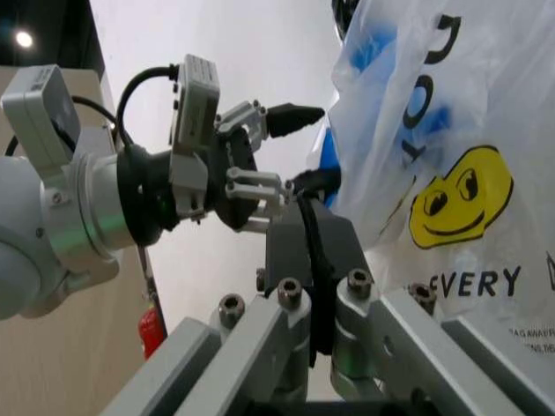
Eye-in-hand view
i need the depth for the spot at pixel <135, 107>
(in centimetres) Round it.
about 82 cm
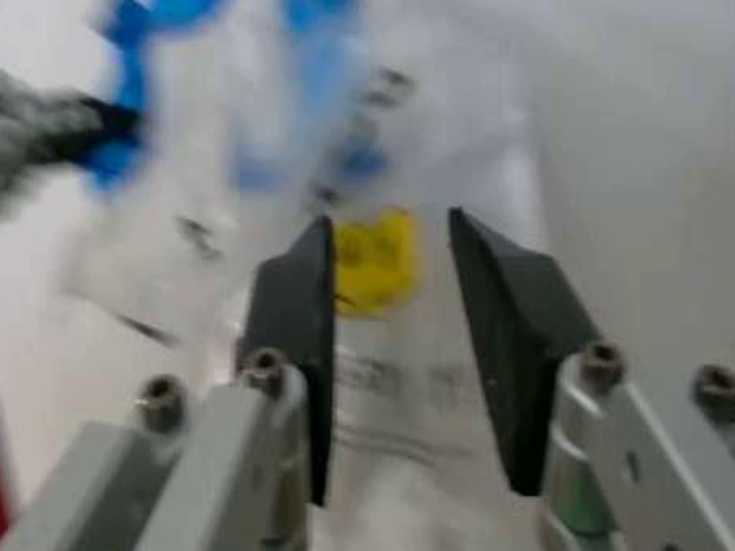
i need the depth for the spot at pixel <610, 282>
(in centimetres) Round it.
about 36 cm
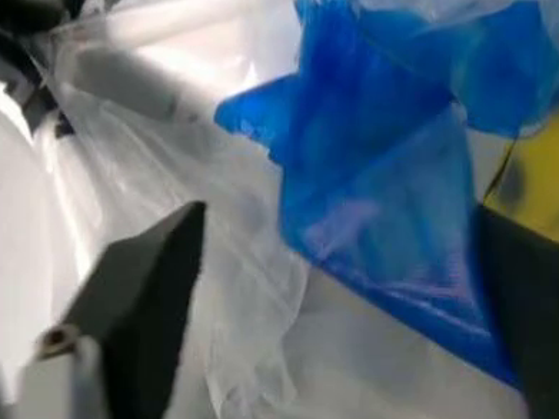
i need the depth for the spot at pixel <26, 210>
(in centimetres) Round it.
about 19 cm
